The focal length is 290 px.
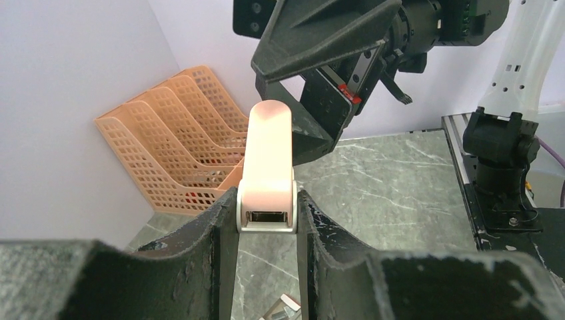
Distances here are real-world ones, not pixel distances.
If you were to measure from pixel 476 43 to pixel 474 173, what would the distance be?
0.35m

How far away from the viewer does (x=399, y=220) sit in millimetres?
505

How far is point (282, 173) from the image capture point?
130 millimetres

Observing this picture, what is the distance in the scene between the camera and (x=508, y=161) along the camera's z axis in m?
0.41

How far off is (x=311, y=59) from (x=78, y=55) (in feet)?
2.23

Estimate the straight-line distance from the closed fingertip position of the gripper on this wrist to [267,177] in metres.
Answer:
0.02

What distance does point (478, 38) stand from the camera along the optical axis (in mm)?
254

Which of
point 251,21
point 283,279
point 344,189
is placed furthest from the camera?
point 344,189

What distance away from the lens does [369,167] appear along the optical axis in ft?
2.15

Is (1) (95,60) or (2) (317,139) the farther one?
(1) (95,60)

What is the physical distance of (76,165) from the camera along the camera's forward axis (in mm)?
591

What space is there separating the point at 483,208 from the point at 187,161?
0.62 meters

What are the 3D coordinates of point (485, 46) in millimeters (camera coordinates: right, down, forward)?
(443, -251, 619)

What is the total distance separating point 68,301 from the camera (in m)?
0.03

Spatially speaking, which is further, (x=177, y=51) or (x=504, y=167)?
(x=177, y=51)

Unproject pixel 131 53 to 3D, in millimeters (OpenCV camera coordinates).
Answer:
(-384, -276, 729)

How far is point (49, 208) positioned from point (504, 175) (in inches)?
31.46

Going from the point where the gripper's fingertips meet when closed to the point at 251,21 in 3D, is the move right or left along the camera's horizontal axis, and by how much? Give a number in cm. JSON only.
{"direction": "left", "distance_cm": 2.1}

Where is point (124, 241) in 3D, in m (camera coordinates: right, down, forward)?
(-0.372, 0.187, 0.673)

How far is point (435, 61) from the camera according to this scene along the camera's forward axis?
2.179 ft

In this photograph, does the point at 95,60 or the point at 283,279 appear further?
the point at 95,60

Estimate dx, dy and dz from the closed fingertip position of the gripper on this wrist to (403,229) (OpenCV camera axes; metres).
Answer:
(0.213, 0.098, 0.338)

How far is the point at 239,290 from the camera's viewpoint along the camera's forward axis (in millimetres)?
53

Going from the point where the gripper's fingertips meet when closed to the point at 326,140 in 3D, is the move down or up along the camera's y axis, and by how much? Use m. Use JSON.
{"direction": "up", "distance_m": 0.034}

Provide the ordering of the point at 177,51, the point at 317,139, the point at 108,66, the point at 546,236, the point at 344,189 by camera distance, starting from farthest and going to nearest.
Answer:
the point at 177,51 > the point at 108,66 > the point at 344,189 > the point at 546,236 > the point at 317,139

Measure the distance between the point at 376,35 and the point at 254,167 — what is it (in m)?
0.10

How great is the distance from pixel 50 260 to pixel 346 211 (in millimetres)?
558
